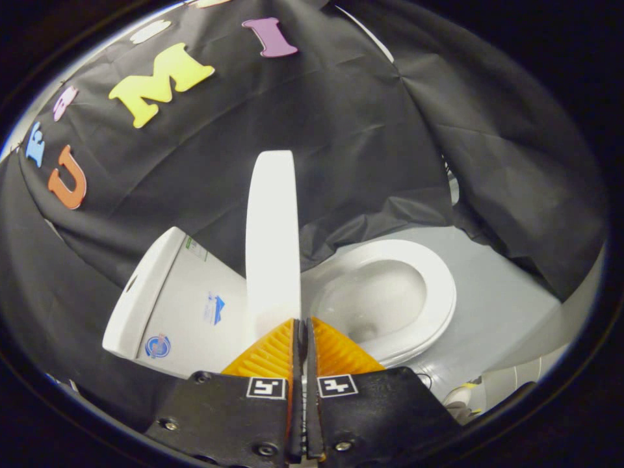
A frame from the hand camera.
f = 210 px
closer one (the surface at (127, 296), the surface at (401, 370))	The surface at (401, 370)
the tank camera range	12.0 inches
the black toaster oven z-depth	No black toaster oven visible
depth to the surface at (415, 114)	26.4 inches
